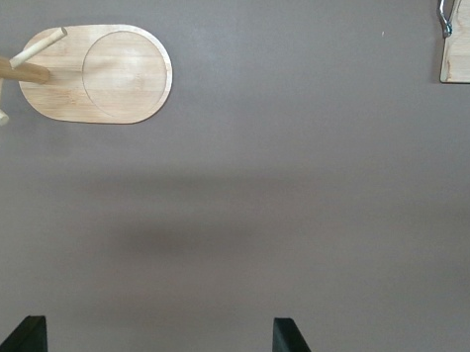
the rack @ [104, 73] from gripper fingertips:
43.7 cm.
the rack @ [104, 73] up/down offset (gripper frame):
Up: 17.5 cm.
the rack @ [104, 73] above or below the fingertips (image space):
Above.
